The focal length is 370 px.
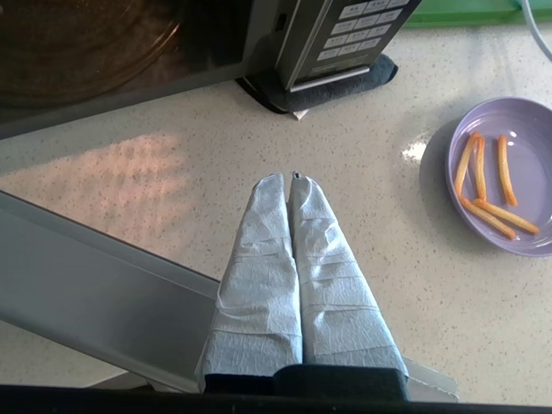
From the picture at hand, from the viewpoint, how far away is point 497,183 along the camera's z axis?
0.482m

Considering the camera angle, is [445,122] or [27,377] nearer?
[27,377]

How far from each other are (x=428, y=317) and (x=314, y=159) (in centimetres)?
22.0

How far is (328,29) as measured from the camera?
322mm

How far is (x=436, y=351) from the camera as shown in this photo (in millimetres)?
422

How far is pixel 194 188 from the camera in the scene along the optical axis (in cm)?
40.8

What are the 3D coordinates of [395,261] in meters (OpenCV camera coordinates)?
(0.137, 0.063, 0.437)

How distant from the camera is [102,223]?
377mm

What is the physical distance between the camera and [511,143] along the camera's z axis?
490mm

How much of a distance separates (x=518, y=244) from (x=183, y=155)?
1.343ft

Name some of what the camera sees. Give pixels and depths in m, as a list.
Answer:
- microwave [52, 64]: 0.347 m

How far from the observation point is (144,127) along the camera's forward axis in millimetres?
416

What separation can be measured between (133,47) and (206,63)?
7.5 centimetres

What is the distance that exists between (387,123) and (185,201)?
0.265 m

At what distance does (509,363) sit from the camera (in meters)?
0.433

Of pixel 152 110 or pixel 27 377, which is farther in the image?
pixel 152 110

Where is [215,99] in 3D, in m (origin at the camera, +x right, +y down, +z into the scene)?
(-0.074, -0.129, 0.443)

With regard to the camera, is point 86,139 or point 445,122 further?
point 445,122
